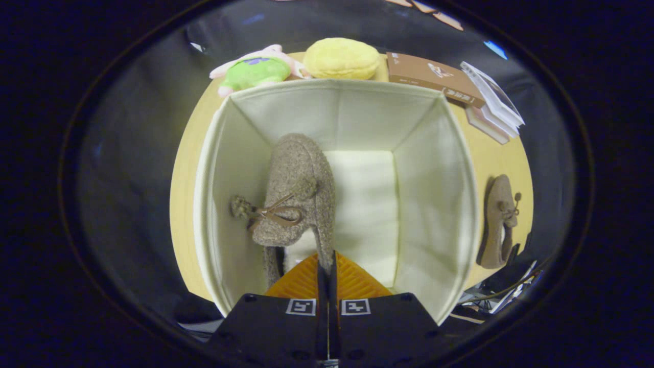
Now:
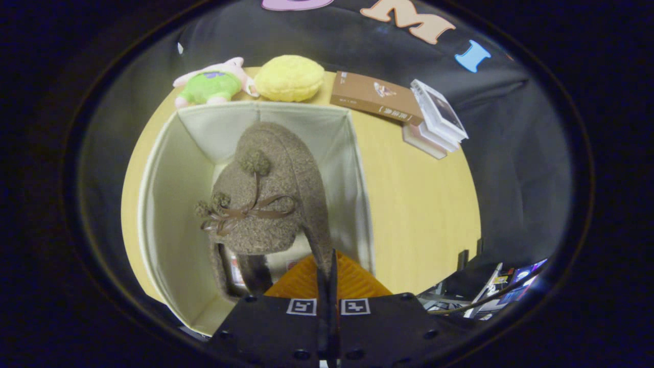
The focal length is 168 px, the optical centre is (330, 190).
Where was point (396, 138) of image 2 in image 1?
[463, 120]
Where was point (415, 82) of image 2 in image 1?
[464, 64]
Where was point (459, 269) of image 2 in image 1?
[508, 263]
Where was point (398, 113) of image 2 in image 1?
[461, 94]
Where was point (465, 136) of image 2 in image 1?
[521, 121]
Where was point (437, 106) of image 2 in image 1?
[492, 89]
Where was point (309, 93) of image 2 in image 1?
[368, 74]
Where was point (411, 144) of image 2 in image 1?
[477, 127]
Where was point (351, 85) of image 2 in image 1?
[407, 66]
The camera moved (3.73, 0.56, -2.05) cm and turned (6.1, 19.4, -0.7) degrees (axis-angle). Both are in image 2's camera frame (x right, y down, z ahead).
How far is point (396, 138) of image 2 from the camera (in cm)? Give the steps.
In image 1: (463, 120)
Lens distortion: too large to triangulate
Depth ≈ 42.9 cm
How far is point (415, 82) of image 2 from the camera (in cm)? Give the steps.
In image 1: (464, 64)
Lens distortion: too large to triangulate
Depth ≈ 46.0 cm
